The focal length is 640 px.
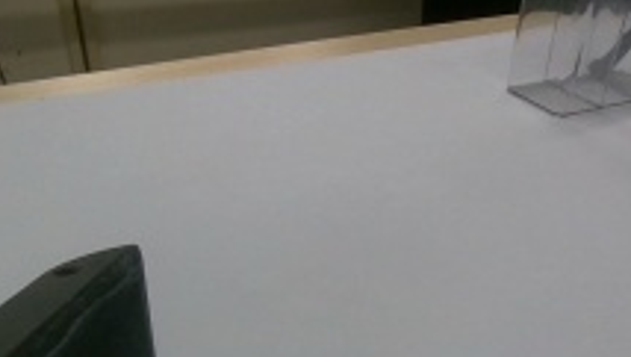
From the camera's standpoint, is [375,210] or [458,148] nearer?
[375,210]

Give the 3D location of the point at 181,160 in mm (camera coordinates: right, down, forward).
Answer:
(-72, -9, 361)

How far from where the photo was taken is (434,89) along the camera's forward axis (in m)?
0.467

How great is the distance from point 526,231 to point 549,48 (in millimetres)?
178

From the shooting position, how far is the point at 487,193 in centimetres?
33.8

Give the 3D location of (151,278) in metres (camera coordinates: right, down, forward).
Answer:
(-0.067, 0.042, 0.270)

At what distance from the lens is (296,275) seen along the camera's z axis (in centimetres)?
27.3

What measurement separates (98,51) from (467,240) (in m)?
1.398

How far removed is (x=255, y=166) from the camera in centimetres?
35.7

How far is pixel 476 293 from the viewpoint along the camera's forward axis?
0.866ft

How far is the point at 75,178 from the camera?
1.116 feet

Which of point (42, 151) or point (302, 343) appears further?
point (42, 151)

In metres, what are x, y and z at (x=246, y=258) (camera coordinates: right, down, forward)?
(-0.029, 0.035, 0.283)

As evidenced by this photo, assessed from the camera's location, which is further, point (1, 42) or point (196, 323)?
point (1, 42)

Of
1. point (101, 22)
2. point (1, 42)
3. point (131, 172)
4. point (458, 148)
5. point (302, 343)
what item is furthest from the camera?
point (101, 22)

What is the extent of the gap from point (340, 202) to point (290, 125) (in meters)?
0.094

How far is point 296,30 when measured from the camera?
5.874 ft

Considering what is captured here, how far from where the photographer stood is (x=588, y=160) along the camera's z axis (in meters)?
0.376

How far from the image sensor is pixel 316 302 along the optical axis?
10.16 inches

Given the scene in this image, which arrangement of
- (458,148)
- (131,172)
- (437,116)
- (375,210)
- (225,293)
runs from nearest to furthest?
1. (225,293)
2. (375,210)
3. (131,172)
4. (458,148)
5. (437,116)

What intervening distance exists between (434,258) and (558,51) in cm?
21.5

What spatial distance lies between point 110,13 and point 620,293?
144.3 centimetres

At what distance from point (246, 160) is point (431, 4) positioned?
1.243 metres
